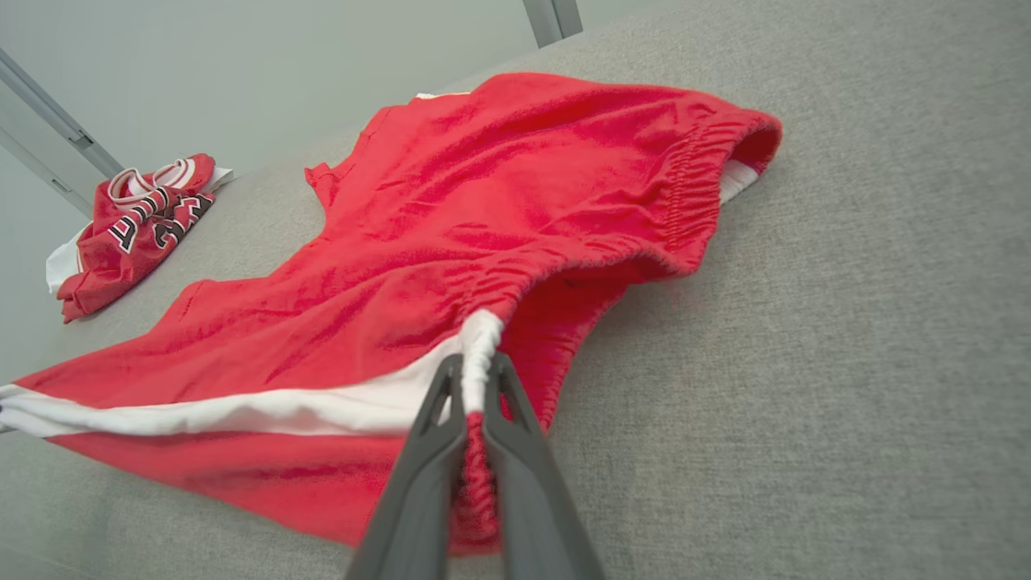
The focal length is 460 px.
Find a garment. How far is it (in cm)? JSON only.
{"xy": [521, 195], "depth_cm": 20.9}
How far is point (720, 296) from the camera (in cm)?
15.5
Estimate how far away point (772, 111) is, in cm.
19.2
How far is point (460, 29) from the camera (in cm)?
65.8
